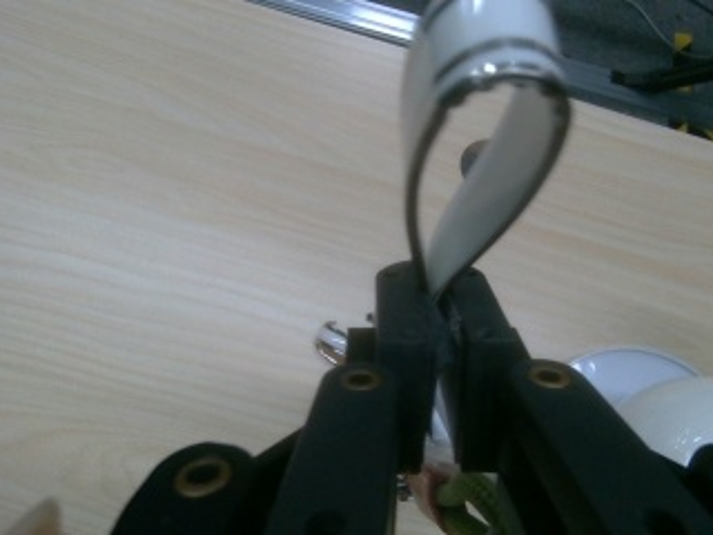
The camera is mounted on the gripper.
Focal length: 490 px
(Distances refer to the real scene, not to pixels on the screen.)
pixel (587, 65) / pixel (90, 348) distance = 1291 mm.
Distance (pixel (339, 212), pixel (130, 391)) = 174 mm.
distance from camera to pixel (90, 348) = 303 mm.
pixel (624, 103) camera distance = 1178 mm.
